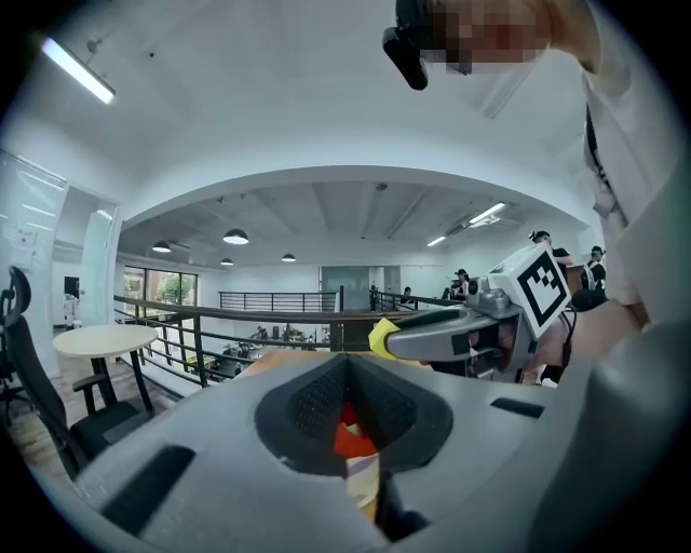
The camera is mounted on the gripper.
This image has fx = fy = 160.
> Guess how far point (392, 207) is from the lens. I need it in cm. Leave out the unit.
464.8
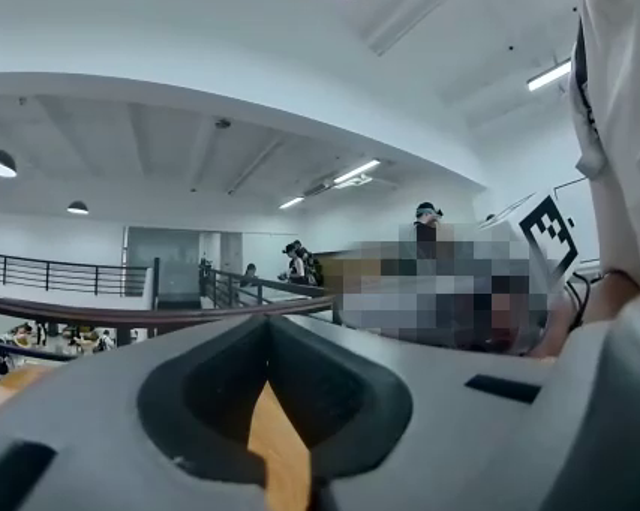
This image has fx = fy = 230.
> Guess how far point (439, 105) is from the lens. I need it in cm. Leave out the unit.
288.7
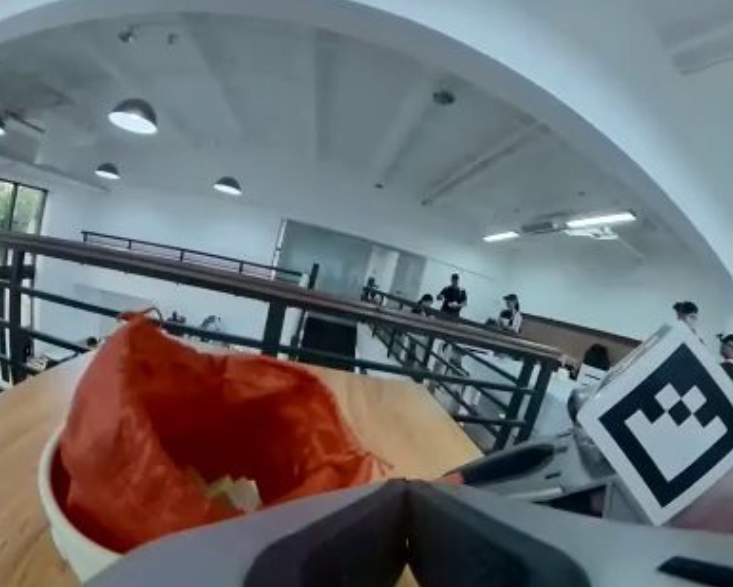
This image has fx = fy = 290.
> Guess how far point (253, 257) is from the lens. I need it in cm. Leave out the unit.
666.8
